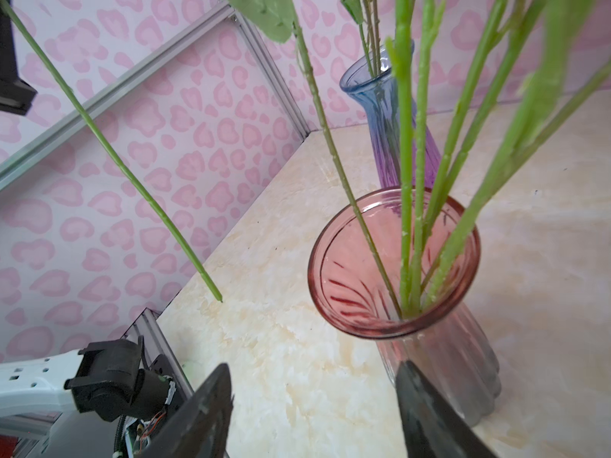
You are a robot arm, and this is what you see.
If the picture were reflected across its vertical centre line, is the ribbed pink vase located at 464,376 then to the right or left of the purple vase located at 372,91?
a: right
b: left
b
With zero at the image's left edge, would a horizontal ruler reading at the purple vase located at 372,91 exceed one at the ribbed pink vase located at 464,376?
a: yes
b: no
b
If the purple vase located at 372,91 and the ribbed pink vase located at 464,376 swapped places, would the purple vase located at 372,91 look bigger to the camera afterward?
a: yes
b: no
a
